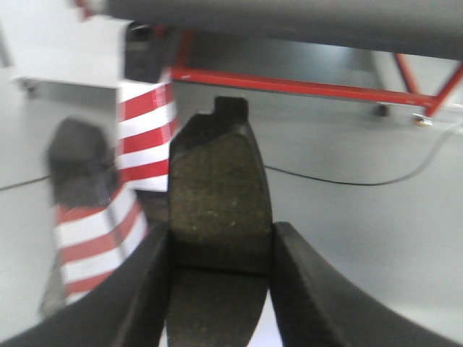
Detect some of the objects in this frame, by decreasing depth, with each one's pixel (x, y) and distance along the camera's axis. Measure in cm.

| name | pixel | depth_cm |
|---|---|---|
| red metal frame | [194, 77] | 174.4 |
| red white striped barrier | [147, 123] | 108.8 |
| red white striped barrier | [92, 242] | 81.7 |

